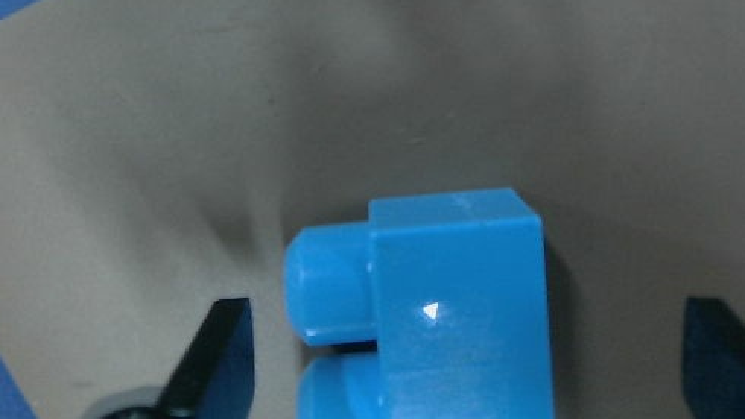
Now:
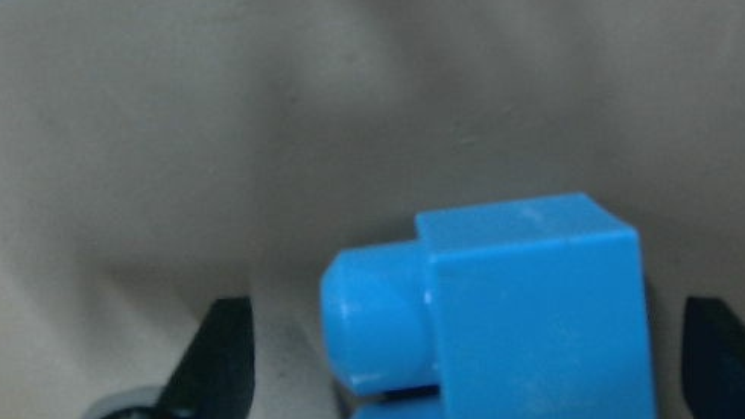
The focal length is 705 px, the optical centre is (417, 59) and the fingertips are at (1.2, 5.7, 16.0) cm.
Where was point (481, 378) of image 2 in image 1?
[408, 335]
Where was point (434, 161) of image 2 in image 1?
[389, 155]
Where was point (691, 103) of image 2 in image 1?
[606, 116]
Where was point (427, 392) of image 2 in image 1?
[368, 347]
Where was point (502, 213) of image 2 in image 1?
[440, 201]
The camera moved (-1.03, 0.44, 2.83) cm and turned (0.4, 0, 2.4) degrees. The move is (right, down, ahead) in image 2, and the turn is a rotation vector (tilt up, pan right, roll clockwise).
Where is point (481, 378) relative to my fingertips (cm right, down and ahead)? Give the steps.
In image 1: (408, 335)
Lens distortion: small
With the camera's turn undone = (408, 335) rotated by (-0.4, 0, -2.4) degrees = (420, 341)
Shift in x = 420 - 481 = -61 px
Pixels from centre = 420 - 417 = 3 px
Depth = (focal length · move right - pixels from centre · move ahead) / shift = (705 · (-1.03) - 3 · 2.83) / (-61) = (-726.15 - 8.49) / (-61) = -734.64 / (-61) = 12.0 cm
Right of the camera = (x - centre x) · depth / focal length = (481 - 417) · 12.0 / 705 = 1.1 cm
Down from the camera = (y - centre y) · depth / focal length = (378 - 59) · 12.0 / 705 = 5.4 cm
Offset = (right, down, depth) - fingertips = (1.1, 5.4, 12.0) - (1.2, 5.7, 16.0) = (-0.1, -0.3, -4.0) cm
Between the fingers? maybe
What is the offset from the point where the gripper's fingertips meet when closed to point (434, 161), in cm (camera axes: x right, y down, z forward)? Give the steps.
In image 1: (389, 155)
Lens distortion: small
With the camera's turn undone = (389, 155) rotated by (-0.4, 0, -2.4) degrees = (393, 161)
Shift in x = 393 - 434 = -41 px
Pixels from centre = 393 - 417 = -24 px
Depth = (focal length · move right - pixels from centre · move ahead) / shift = (705 · (-1.03) - (-24) · 2.83) / (-41) = (-726.15 - (-67.92)) / (-41) = -658.23 / (-41) = 16.1 cm
Right of the camera = (x - centre x) · depth / focal length = (434 - 417) · 16.1 / 705 = 0.4 cm
Down from the camera = (y - centre y) · depth / focal length = (161 - 59) · 16.1 / 705 = 2.3 cm
Offset = (right, down, depth) - fingertips = (0.4, 2.3, 16.1) - (1.2, 5.7, 16.0) = (-0.8, -3.4, 0.1) cm
Between the fingers? no
